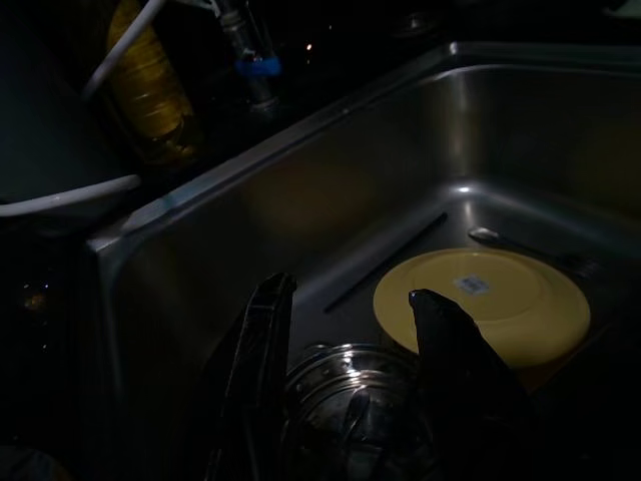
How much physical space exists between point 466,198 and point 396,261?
12.9 centimetres

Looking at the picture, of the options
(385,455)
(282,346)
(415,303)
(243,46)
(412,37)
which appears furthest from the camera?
(412,37)

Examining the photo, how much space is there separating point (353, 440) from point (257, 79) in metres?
0.380

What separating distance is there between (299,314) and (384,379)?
0.500ft

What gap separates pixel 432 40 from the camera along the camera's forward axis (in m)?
0.501

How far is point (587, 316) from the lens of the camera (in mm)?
375

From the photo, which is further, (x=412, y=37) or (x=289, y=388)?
(x=412, y=37)

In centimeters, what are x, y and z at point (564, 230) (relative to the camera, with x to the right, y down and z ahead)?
(27.8, -1.0, 46.8)

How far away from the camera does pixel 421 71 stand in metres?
0.498

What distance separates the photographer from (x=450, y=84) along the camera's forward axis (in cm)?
48.8

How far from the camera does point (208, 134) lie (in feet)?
1.527

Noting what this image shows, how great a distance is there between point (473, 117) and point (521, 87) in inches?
2.64

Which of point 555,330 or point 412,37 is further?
point 412,37

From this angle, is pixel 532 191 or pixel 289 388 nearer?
pixel 289 388

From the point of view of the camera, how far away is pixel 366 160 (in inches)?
19.37

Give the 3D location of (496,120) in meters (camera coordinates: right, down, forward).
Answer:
(0.205, -0.141, 0.483)

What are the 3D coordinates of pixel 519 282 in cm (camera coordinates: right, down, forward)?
(19.8, 4.4, 41.3)

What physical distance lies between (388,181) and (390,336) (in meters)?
0.207

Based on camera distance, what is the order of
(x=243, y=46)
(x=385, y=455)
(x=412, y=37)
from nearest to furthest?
(x=385, y=455) < (x=243, y=46) < (x=412, y=37)

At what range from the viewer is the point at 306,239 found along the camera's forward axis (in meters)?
0.497

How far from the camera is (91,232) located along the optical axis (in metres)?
0.382

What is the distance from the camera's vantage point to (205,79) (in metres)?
0.480

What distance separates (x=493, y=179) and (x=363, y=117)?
0.195m
